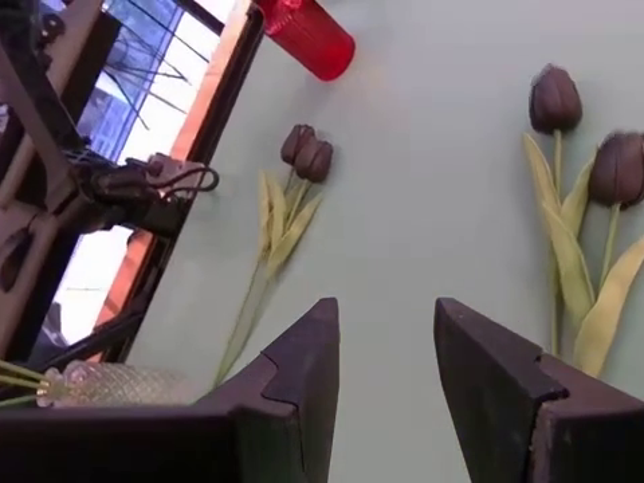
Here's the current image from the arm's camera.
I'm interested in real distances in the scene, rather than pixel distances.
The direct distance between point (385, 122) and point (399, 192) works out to 81 mm.
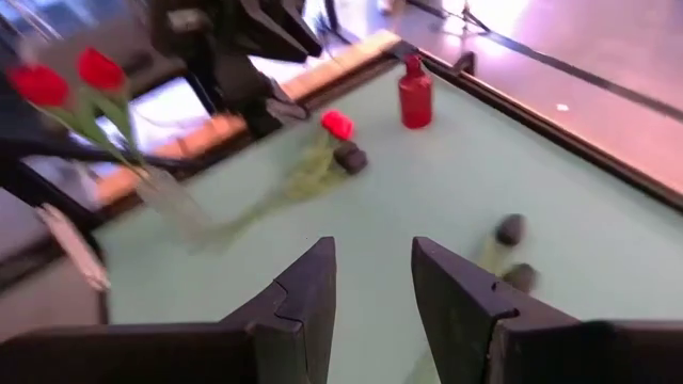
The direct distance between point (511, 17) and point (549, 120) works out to 2288 mm.
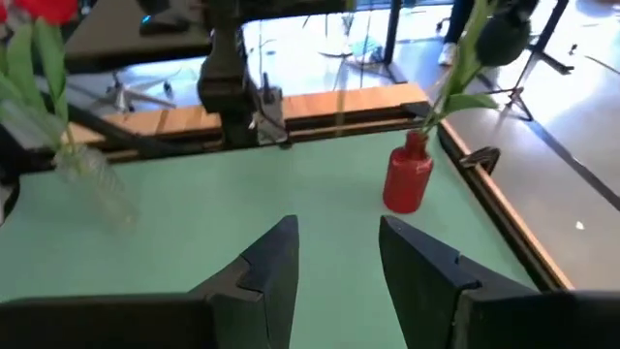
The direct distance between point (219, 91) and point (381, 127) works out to 302 mm.
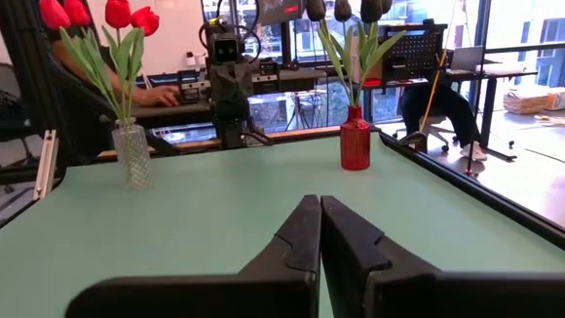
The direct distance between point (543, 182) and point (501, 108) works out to 2388 mm.
